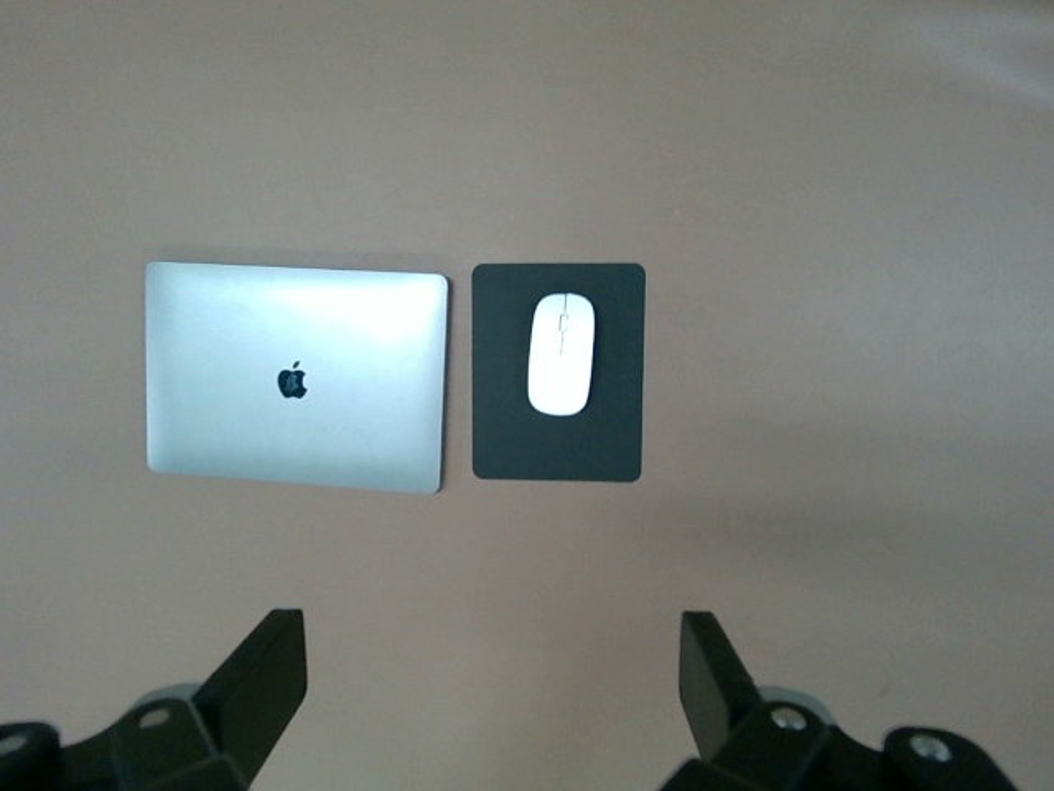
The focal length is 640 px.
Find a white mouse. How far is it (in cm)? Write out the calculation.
Location: (562, 333)
Edges: (556, 416), (565, 294)
Span in pixels = √((565 − 556)² + (416 − 294)²) = 122 px
Physical span ≈ 11.5 cm
Depth = focal length × physical span ÷ span in pixels = 640 × 11.5 ÷ 122 = 60.3 cm
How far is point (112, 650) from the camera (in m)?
0.676
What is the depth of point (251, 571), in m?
0.656
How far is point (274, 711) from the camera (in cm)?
13.5
